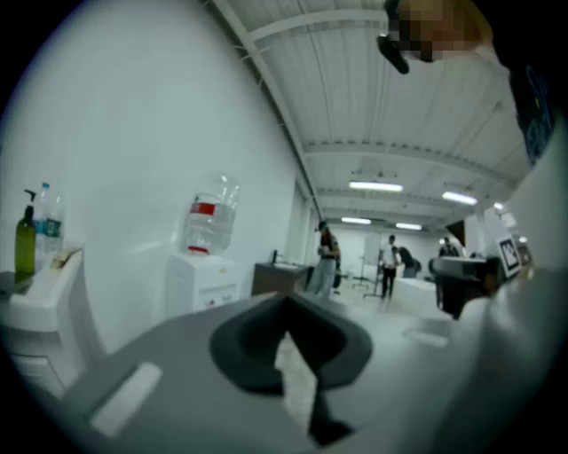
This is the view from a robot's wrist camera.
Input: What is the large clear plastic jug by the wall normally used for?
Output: It holds drinking water for a water dispenser.
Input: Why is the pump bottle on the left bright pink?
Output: It's not pink; it's green.
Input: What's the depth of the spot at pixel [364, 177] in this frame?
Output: 9.2 ft
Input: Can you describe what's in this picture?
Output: A fisheye view of a bright white room with a large water jug on a dispenser, bottles on a white surface at the left, several people in the background, and part of a gripper in the foreground.
